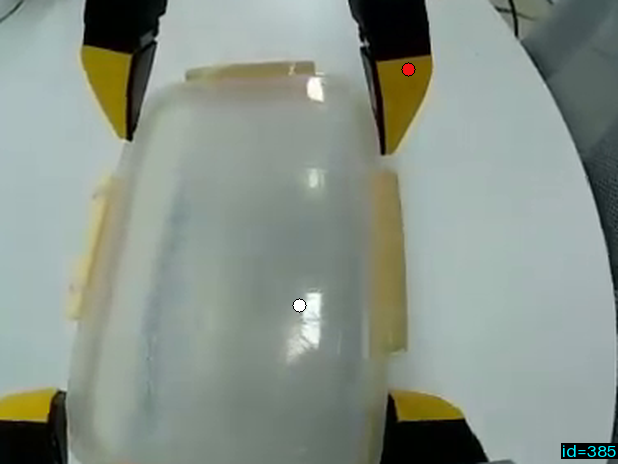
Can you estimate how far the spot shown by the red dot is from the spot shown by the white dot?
Around 108 millimetres.
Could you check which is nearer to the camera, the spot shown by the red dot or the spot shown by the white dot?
The spot shown by the red dot.
